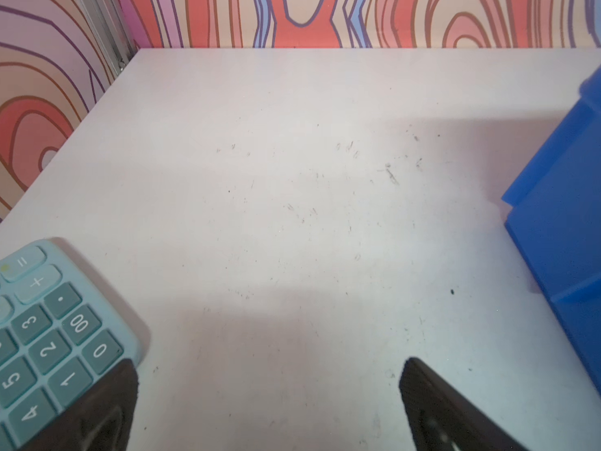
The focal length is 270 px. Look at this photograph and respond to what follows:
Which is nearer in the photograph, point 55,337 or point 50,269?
point 55,337

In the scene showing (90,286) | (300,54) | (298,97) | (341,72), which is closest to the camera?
(90,286)

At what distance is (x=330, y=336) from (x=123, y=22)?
0.473 meters

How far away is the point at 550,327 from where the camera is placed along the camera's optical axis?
16.8cm

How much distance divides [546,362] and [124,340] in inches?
8.75

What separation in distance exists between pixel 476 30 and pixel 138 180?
438mm

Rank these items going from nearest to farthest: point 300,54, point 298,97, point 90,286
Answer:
point 90,286, point 298,97, point 300,54

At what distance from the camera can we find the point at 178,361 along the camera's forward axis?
146mm

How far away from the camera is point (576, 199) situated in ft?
0.487

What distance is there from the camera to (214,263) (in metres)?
0.180

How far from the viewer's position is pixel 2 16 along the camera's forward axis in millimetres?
232

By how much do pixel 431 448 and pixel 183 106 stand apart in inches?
12.19

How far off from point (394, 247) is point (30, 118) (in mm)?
389

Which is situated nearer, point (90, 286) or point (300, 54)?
point (90, 286)

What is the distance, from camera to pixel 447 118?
272 millimetres

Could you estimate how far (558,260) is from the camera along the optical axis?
0.538 feet

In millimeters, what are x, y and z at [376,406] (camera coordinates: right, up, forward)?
(37, -84, 142)

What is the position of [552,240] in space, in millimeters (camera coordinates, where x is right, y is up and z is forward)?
(136, -7, 166)

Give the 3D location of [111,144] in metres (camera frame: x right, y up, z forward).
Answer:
(-0.183, 0.073, 0.244)

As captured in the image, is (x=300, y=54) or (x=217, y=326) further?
(x=300, y=54)

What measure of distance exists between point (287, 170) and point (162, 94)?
7.32 inches

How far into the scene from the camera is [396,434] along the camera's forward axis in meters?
0.137

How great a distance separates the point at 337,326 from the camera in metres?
0.162
